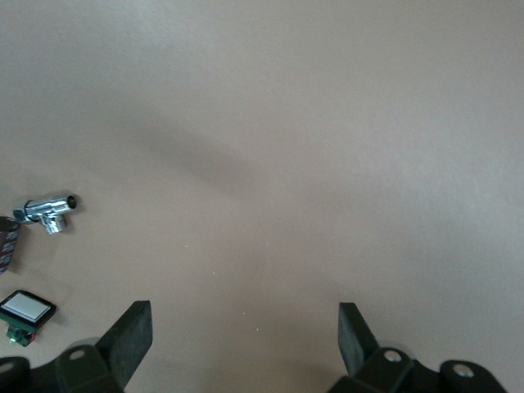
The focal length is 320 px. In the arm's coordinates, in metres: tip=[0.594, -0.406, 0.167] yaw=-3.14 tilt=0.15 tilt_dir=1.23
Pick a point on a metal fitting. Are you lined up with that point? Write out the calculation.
Metal fitting: at (47, 212)
Going straight down, the gripper lands at: (262, 222)
Offset right in the picture ≈ -0.220 m
Offset up in the picture ≈ 0.015 m
Picture right, in the arm's axes = (cos(yaw), sin(yaw)) = (cos(-3.14), sin(-3.14)) = (-1.000, -0.002)
Picture up, in the arm's axes = (-sin(yaw), cos(yaw)) = (0.002, -1.000)
Move = offset right × picture right + offset up × picture up = -0.220 × (-1.000, -0.002) + 0.015 × (0.002, -1.000) = (0.220, -0.015) m
Goal = tip + move = (0.594, -0.406) + (0.220, -0.015) = (0.814, -0.421) m
Distance to move = √(0.220² + (-0.015)²) = 0.221 m
Lined up (within 0.02 m)? 0.221 ≥ 0.02, so no
